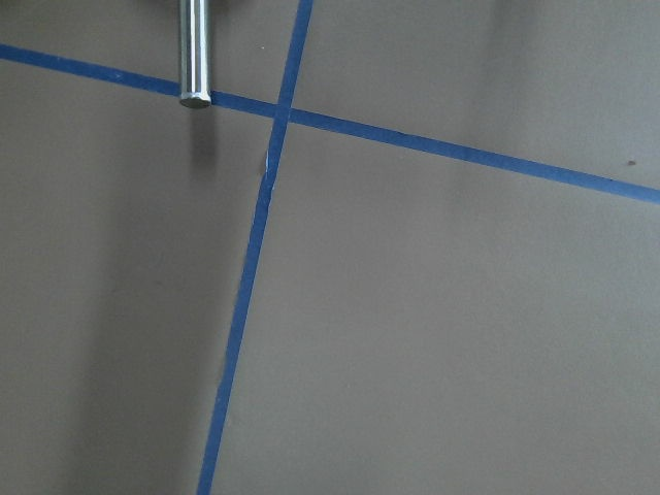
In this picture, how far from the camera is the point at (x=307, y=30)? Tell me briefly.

About 13.4 inches.

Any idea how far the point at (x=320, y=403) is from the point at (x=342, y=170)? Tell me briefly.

That's roughly 6.8 inches.

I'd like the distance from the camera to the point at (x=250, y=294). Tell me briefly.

About 13.7 inches from the camera.

